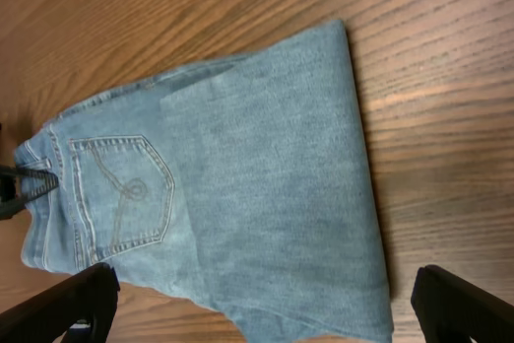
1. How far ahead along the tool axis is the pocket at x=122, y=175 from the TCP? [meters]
roughly 0.239 meters
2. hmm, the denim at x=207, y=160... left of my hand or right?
left
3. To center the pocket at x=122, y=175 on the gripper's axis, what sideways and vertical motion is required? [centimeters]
left: 15.7 centimeters, down: 8.5 centimeters
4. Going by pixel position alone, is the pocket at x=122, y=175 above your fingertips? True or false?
true
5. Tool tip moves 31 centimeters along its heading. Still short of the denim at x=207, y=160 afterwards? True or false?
false
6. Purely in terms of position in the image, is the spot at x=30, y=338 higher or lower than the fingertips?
lower
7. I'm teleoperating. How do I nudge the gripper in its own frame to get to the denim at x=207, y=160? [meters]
left: 0.051 meters, down: 0.040 meters, forward: 0.179 meters
